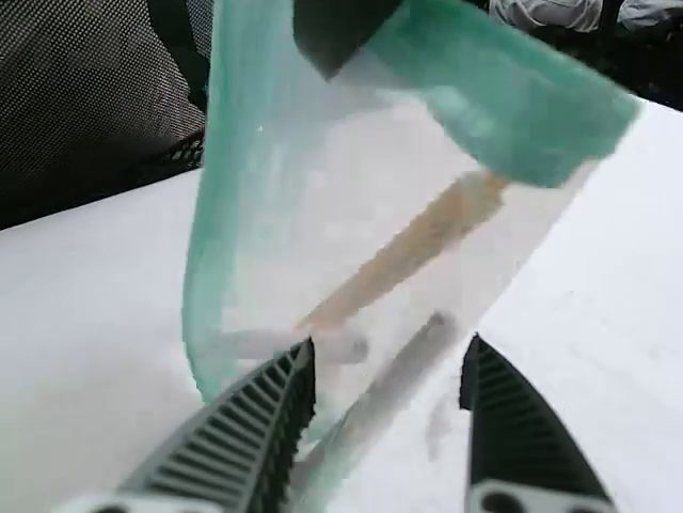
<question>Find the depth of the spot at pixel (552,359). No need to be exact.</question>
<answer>31 centimetres, roughly.</answer>
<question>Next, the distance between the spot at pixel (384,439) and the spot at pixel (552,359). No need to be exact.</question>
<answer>It's about 12 centimetres.</answer>
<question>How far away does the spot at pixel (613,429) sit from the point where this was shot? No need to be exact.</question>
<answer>The camera is 28 centimetres from the spot at pixel (613,429).</answer>
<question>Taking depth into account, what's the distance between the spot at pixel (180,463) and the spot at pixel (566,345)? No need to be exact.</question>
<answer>Around 29 centimetres, point to point.</answer>
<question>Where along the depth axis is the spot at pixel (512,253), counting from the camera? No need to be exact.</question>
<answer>Maybe 39 centimetres.</answer>
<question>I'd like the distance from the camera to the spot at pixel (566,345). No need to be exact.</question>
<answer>Close to 32 centimetres.</answer>
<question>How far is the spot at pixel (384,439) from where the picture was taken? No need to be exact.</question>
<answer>Close to 27 centimetres.</answer>
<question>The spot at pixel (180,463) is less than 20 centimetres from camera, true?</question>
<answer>Yes.</answer>
